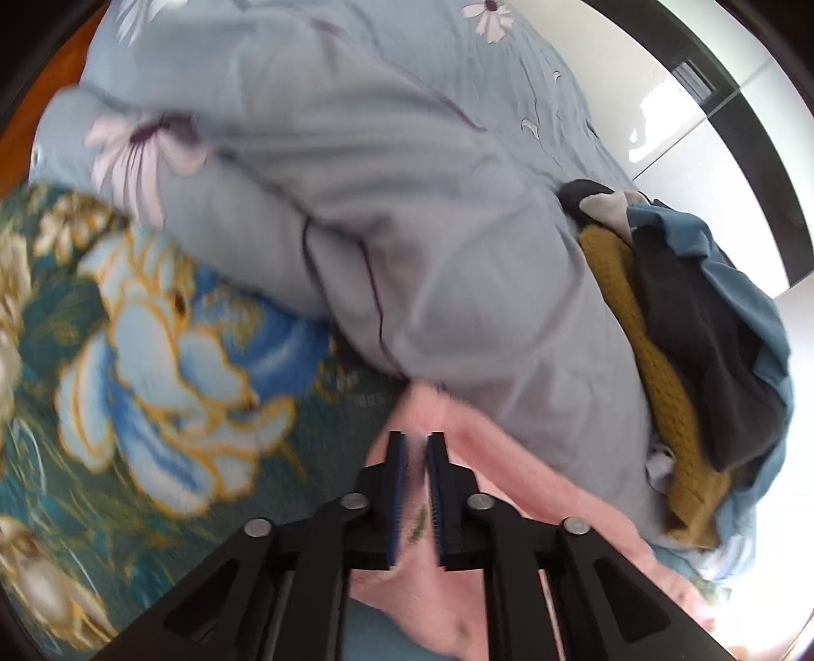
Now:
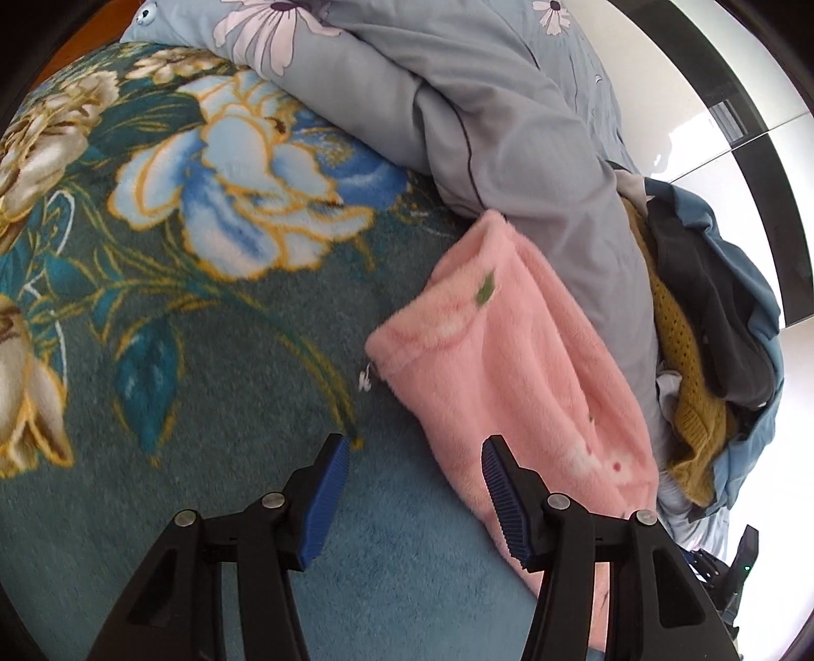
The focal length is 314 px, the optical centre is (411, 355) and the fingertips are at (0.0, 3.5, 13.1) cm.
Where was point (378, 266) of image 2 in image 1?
[309, 473]
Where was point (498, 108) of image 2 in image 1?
[402, 246]
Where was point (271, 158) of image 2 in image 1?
[178, 359]
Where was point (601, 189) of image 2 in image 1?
[565, 304]
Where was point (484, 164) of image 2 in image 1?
[400, 330]
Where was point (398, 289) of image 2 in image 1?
[334, 490]
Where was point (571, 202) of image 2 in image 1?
[521, 347]
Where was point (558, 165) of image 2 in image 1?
[501, 294]
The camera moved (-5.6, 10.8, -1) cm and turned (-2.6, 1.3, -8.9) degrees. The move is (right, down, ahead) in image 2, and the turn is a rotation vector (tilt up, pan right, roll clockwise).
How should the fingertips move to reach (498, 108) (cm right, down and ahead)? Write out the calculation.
Same point in image 1: (402, 246)
Lens distortion: too large to triangulate
Depth by eye: about 17.3 cm
Right of the camera: about 6.5 cm
Down from the camera: about -18.5 cm
Offset = (right, down, depth) - fingertips = (6.5, -18.5, 17.3) - (0.0, 3.5, 13.1) = (6.5, -22.0, 4.2) cm
Between the fingers? no
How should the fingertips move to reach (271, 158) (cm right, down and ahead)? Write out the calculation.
Same point in image 1: (178, 359)
Lens distortion: too large to triangulate
Depth by eye: about 16.9 cm
Right of the camera: about -9.6 cm
Down from the camera: about -13.6 cm
Offset = (right, down, depth) - fingertips = (-9.6, -13.6, 16.9) - (0.0, 3.5, 13.1) = (-9.6, -17.1, 3.8) cm
Between the fingers? no
